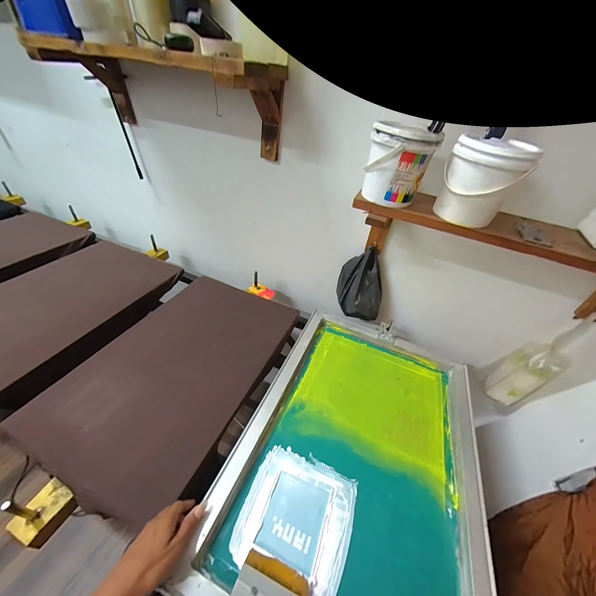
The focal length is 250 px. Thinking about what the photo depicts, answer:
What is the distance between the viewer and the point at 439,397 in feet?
2.172

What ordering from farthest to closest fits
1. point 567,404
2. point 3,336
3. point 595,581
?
point 3,336 → point 567,404 → point 595,581

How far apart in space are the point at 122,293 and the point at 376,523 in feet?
3.456

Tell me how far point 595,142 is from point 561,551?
830 mm

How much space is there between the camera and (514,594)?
579mm

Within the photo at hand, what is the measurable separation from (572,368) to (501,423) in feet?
0.981

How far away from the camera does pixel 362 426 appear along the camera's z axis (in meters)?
0.586

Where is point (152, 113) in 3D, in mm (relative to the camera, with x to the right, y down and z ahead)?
(-539, -683, 937)

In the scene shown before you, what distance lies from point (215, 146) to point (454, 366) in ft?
3.781

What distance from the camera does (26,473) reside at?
109.0 centimetres

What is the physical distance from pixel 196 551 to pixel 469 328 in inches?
34.27

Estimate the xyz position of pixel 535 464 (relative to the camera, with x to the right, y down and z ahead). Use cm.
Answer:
(63.3, 44.6, 67.8)

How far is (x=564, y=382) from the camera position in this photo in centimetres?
69.4

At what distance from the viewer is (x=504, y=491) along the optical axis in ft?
2.411

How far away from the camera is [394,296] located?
859 mm

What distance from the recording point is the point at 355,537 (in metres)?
0.435

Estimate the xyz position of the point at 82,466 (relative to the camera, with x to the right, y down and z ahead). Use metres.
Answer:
(-0.398, 0.312, 0.469)

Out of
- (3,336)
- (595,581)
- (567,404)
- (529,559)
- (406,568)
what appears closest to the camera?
(406,568)

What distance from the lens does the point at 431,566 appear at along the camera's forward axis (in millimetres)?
414

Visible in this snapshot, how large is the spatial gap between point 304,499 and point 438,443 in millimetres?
326

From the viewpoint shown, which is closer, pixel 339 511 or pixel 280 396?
pixel 339 511

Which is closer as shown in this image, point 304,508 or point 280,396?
point 304,508

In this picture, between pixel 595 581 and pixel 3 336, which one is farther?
pixel 3 336
